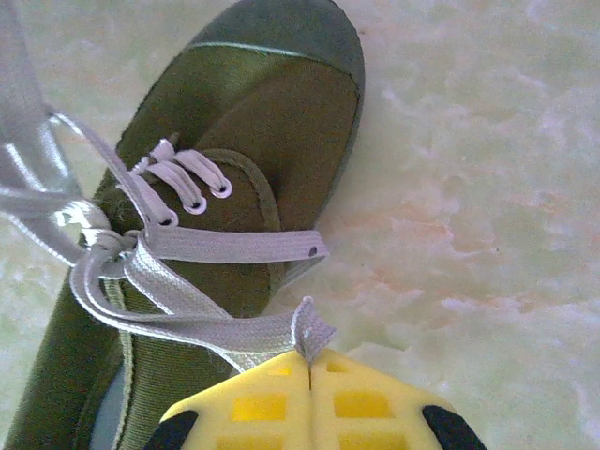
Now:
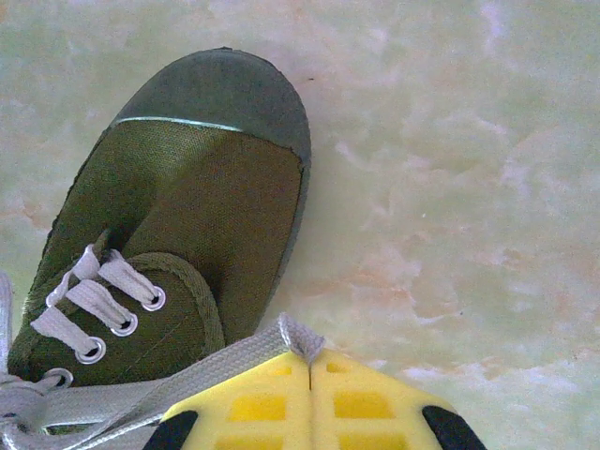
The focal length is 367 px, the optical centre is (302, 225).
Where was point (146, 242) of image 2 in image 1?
[217, 140]
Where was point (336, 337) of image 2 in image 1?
[375, 267]
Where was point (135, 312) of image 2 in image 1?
[205, 196]
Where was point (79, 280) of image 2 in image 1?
[157, 161]
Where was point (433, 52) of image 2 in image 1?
[478, 14]
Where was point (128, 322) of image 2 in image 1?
[199, 204]
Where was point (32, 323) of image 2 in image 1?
[118, 186]
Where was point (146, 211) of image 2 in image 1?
[213, 121]
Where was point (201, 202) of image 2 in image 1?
[266, 112]
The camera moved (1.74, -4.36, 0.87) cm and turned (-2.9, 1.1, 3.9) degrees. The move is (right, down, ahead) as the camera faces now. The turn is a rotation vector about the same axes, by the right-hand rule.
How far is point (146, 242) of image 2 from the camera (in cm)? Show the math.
In image 1: (217, 140)
Lens distortion: small
Without the rotation = (217, 140) rotated by (2.9, -1.1, -3.9) degrees = (202, 126)
Disparity in y = 126 − 242 = -116 px
Pixels from centre = 126 − 225 = -99 px
Depth = (focal length × move down − pixels from centre × move ahead) / disparity = (367 × (-4.36) − (-99) × 0.87) / (-116) = (-1600.12 − (-86.13)) / (-116) = -1513.99 / (-116) = 13.1 cm
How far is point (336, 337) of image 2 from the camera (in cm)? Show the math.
In image 1: (375, 267)
Lens distortion: small
Without the rotation = (375, 267) rotated by (2.9, -1.1, -3.9) degrees = (369, 243)
Disparity in y = 243 − 337 = -94 px
Pixels from centre = 243 − 225 = 18 px
Depth = (focal length × move down − pixels from centre × move ahead) / disparity = (367 × (-4.36) − 18 × 0.87) / (-94) = (-1600.12 − 15.66) / (-94) = -1615.78 / (-94) = 17.2 cm
